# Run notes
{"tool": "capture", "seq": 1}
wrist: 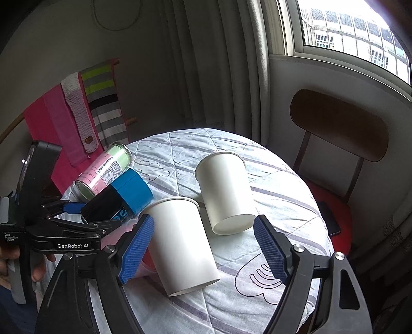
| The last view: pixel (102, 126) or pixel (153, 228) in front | pixel (153, 228) |
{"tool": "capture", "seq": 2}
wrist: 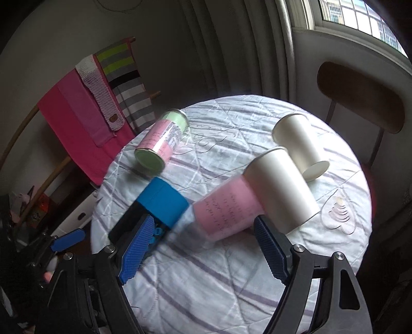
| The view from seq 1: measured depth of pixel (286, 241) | 7.8 cm |
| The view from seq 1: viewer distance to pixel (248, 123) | 78.0 cm |
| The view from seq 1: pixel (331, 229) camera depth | 38.2 cm |
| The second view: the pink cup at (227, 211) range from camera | 15.7 cm |
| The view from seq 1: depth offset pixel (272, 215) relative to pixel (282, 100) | -43.1 cm |
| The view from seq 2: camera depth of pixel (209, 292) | 14.6 cm |
